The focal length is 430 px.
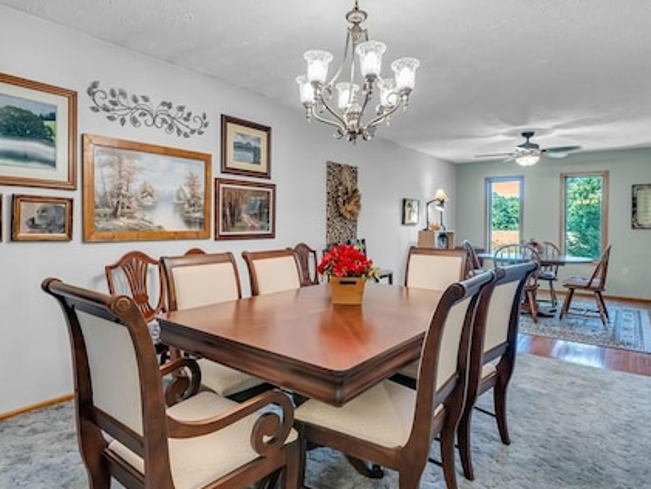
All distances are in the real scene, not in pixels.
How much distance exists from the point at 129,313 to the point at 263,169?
10.6ft

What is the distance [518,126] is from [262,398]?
5037 mm

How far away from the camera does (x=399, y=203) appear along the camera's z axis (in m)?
6.66

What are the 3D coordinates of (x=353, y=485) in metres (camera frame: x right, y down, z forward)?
(0.13, 1.10, 2.03)

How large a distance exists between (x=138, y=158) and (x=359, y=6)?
6.26ft

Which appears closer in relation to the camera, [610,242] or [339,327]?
[339,327]

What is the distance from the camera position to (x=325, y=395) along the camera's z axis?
1.35 meters

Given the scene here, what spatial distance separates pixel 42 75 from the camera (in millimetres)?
2600

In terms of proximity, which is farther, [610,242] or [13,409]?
[610,242]

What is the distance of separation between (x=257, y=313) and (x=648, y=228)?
277 inches

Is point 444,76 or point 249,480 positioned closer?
point 249,480

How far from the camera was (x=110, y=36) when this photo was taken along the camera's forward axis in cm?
281

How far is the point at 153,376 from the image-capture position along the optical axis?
3.65ft

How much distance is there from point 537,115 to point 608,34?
6.73ft

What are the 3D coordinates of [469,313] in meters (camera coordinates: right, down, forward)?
(0.56, 0.27, 1.71)

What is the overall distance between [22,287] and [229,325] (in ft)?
5.40

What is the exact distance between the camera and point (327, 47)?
2.93 metres

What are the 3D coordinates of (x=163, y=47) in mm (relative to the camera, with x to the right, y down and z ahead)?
(-1174, -1428, 2987)

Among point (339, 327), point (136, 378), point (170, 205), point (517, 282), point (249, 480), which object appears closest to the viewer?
point (136, 378)

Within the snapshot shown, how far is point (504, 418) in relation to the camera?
2396 millimetres

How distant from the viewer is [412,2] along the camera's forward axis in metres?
2.31

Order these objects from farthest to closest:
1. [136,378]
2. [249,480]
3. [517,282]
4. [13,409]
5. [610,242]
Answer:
1. [610,242]
2. [13,409]
3. [517,282]
4. [249,480]
5. [136,378]

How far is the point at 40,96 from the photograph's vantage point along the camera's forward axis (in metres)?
2.59
